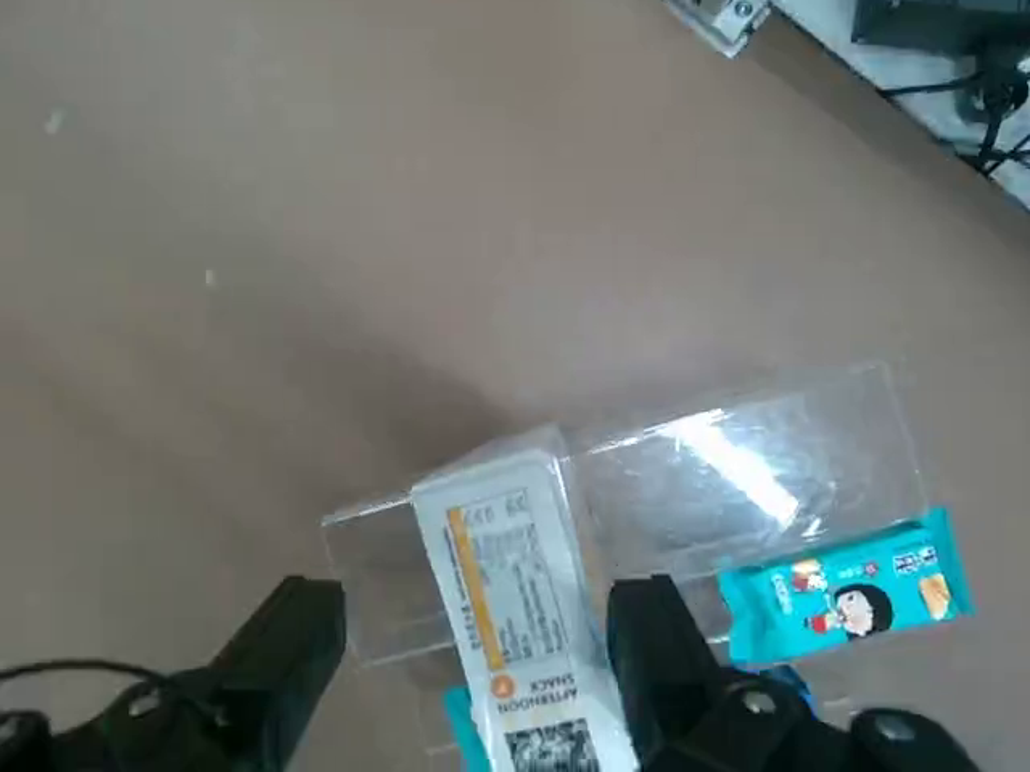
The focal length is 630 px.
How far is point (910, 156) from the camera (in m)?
0.44
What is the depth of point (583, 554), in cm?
15.0
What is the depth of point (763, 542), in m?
0.30
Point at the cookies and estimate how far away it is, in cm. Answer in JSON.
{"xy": [512, 595], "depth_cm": 14.7}
